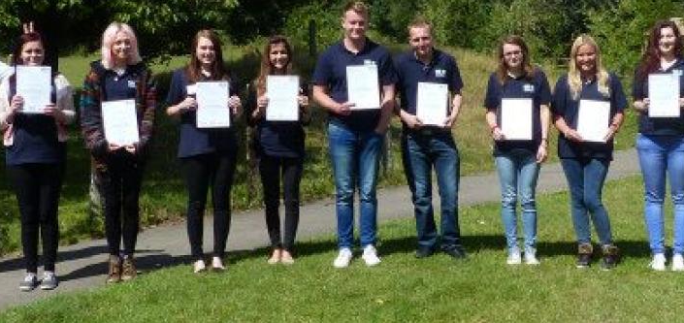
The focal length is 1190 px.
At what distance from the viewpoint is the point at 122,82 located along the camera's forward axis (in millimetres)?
9595

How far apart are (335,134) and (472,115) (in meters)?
16.2

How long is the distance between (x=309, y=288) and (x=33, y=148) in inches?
99.1

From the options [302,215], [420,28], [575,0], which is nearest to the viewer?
[420,28]

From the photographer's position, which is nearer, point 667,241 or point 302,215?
point 667,241

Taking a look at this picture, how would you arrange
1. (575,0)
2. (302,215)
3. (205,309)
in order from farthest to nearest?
1. (575,0)
2. (302,215)
3. (205,309)

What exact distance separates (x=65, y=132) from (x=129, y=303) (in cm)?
188

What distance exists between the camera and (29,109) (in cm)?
945

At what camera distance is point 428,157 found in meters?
9.89

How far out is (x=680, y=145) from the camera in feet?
30.0

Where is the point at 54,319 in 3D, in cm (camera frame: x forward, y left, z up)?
(813, 191, -105)

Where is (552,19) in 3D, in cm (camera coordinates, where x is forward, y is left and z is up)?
(4858, -871, 585)

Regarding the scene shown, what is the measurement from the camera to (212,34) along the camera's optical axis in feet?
32.6

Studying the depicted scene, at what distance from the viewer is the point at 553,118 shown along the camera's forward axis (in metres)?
9.50

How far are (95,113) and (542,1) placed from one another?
1665 inches

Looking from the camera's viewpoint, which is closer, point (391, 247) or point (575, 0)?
point (391, 247)

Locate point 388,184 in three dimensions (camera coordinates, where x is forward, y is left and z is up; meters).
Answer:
(17.66, -0.70, -0.34)

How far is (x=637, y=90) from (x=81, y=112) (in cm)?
441

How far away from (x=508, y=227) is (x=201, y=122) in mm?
2630

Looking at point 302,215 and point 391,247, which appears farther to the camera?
point 302,215

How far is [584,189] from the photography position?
30.8ft

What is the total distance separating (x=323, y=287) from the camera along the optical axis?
8834mm

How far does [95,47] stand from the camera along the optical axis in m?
27.0
